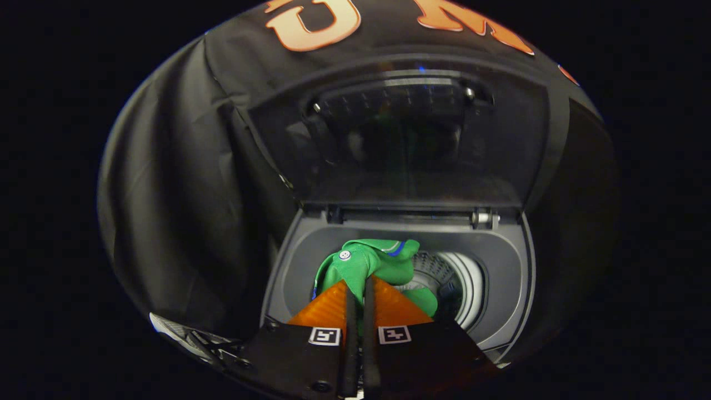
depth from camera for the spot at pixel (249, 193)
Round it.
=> 0.62 m
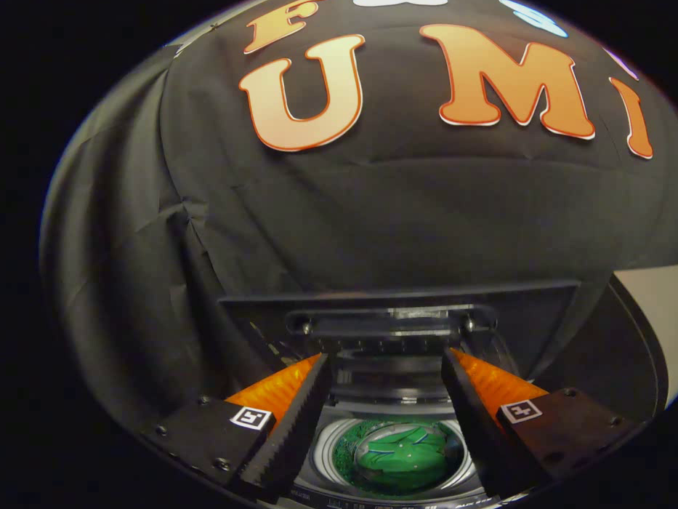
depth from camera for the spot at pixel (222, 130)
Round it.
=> 0.47 m
